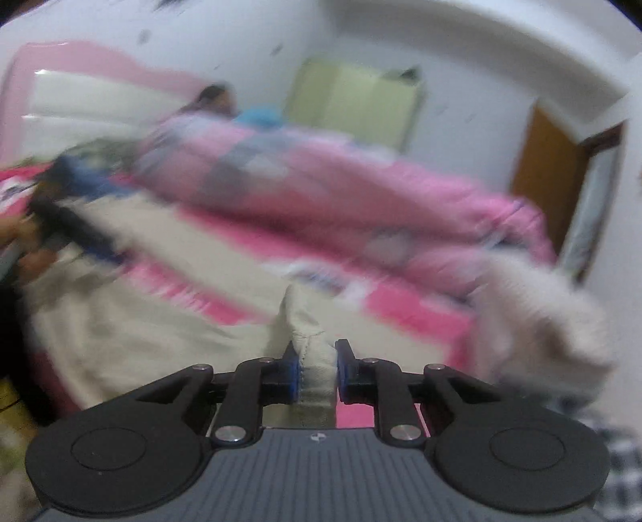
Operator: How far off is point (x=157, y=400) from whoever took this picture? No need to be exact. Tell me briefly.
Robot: 70 mm or so.
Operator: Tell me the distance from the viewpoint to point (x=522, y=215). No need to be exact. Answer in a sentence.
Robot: It's roughly 866 mm from the lens.
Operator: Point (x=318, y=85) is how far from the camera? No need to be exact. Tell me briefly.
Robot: 2203 mm or so.
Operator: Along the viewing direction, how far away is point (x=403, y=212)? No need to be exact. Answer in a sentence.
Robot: The depth is 773 mm.
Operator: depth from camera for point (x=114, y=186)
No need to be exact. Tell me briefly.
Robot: Close to 717 mm.
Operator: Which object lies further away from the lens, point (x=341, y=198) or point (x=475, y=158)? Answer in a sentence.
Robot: The farther one is point (x=475, y=158).
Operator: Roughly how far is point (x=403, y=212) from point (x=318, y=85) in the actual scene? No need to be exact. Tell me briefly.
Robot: About 2055 mm, straight-line.
